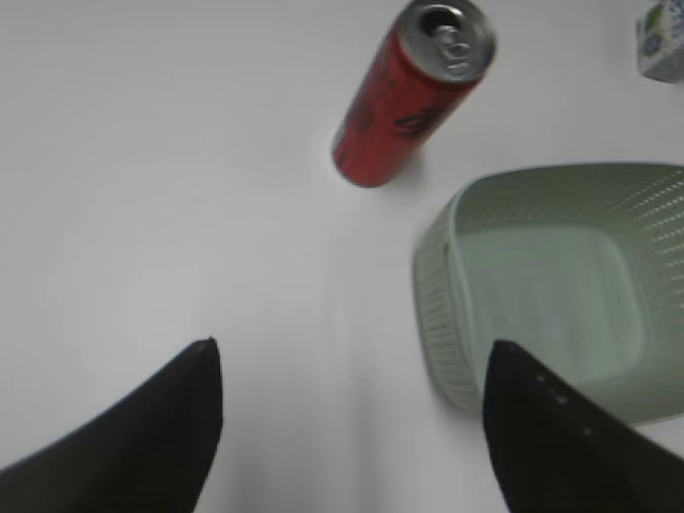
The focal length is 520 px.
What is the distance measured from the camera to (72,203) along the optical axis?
1.117ft

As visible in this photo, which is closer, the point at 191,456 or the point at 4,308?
the point at 191,456

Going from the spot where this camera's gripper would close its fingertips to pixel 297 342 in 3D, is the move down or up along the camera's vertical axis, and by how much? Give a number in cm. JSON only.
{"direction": "down", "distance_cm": 3.4}

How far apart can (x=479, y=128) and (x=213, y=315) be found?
0.267m

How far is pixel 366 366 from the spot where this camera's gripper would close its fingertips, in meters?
0.246

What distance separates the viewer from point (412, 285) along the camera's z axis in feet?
1.269

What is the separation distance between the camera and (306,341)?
1.161ft

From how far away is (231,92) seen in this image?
0.395 m

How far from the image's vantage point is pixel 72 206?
0.340 m

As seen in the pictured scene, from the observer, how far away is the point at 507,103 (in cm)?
46.3

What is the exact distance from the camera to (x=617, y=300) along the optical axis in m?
0.413

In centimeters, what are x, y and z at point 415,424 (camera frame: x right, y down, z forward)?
(5.0, 12.6, 35.9)

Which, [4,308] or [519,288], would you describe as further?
[519,288]

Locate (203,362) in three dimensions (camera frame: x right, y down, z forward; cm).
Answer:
(-2.7, 2.5, 10.5)

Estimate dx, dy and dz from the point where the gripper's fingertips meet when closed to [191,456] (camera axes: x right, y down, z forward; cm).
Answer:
(-3.1, 0.6, -2.0)

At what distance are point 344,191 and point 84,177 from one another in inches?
6.97

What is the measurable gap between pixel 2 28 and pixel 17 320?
20.2cm

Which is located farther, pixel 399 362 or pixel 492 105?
pixel 492 105

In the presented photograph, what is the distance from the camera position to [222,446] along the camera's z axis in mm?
322

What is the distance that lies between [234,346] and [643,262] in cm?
31.5

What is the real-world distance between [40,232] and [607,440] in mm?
341

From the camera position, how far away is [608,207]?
39.7 centimetres

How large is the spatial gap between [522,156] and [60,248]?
0.357 meters

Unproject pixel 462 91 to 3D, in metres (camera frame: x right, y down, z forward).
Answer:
(0.059, -0.073, 0.260)

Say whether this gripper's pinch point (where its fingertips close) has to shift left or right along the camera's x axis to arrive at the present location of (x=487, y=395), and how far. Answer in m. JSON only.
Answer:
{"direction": "right", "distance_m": 0.029}

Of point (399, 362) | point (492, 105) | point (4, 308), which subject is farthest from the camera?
point (492, 105)

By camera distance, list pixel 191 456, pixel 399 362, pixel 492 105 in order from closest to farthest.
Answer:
pixel 191 456 → pixel 399 362 → pixel 492 105
